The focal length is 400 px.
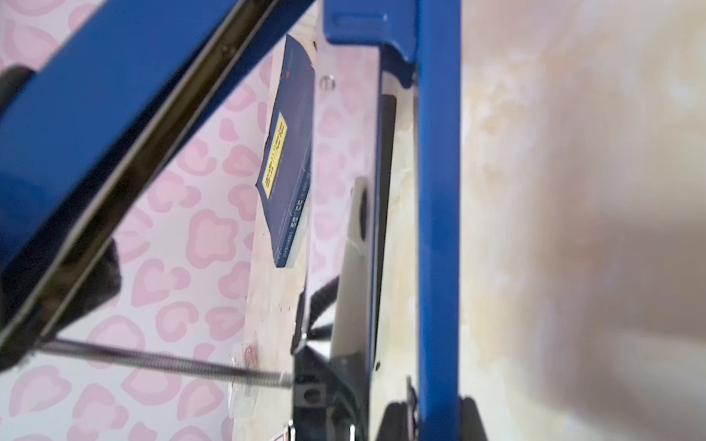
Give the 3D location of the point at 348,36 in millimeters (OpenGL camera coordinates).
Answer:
(0, 34, -78)

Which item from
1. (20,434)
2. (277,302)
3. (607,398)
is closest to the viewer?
(607,398)

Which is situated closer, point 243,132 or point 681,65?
point 681,65

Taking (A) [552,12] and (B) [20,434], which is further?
(B) [20,434]

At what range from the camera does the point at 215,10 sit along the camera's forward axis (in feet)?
0.265

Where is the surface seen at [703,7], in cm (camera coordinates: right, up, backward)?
(8.0, 4.6, -7.6)

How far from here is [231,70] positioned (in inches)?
3.81

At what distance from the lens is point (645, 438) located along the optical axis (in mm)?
84

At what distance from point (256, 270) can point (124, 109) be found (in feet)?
1.767

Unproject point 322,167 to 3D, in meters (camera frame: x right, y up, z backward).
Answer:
(-0.006, 0.011, -0.087)

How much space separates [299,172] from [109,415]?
519 millimetres

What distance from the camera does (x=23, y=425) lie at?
65.0 centimetres

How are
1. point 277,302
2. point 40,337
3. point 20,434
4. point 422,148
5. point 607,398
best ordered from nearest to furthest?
point 422,148
point 607,398
point 40,337
point 277,302
point 20,434

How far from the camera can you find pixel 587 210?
0.336 feet

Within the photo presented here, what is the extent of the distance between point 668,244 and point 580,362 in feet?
0.127

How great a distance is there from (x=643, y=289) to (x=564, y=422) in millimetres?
43

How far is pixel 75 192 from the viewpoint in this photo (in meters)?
0.090

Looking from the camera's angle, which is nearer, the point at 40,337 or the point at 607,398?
the point at 607,398

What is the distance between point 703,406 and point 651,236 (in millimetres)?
35

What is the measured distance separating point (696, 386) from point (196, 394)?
2.456ft

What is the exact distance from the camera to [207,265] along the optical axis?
0.728 meters

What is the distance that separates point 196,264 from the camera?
2.367ft

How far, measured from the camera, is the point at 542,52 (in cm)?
12.2
